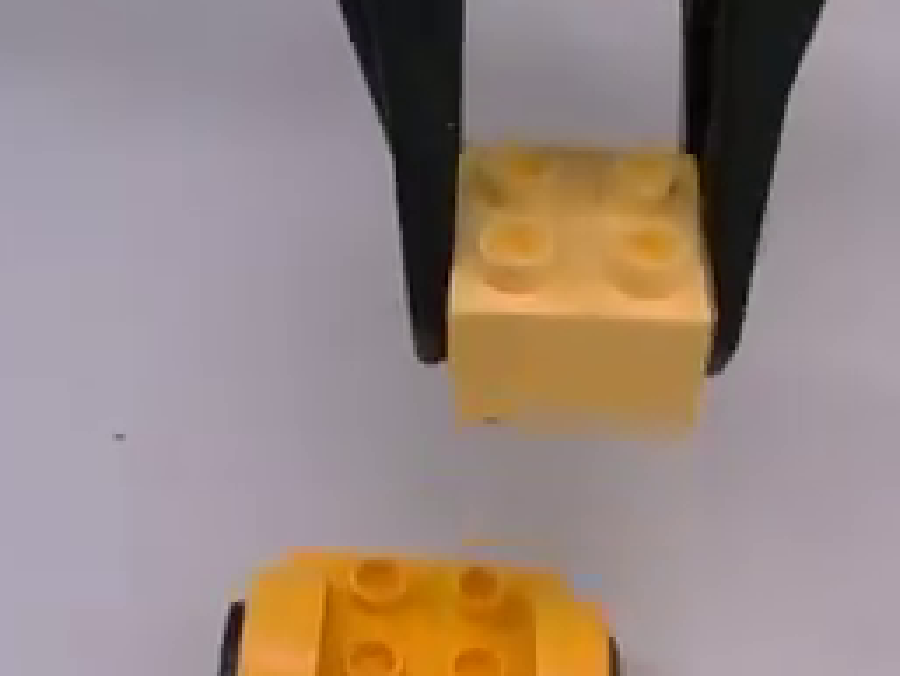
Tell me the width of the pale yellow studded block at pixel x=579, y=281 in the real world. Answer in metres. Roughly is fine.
About 0.03 metres.

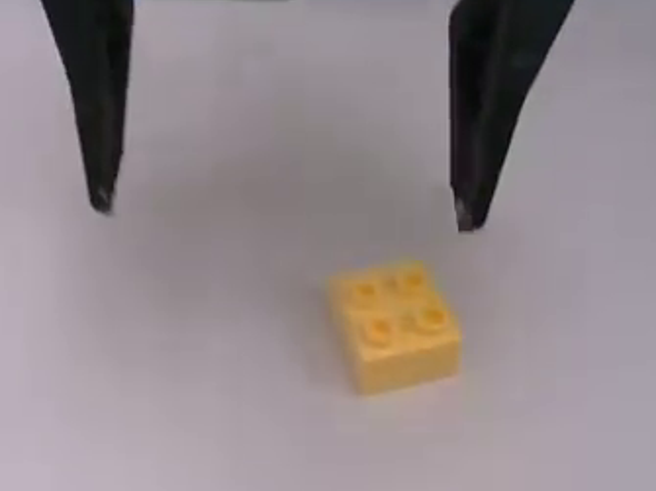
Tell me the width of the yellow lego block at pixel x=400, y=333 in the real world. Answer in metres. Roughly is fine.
About 0.03 metres.

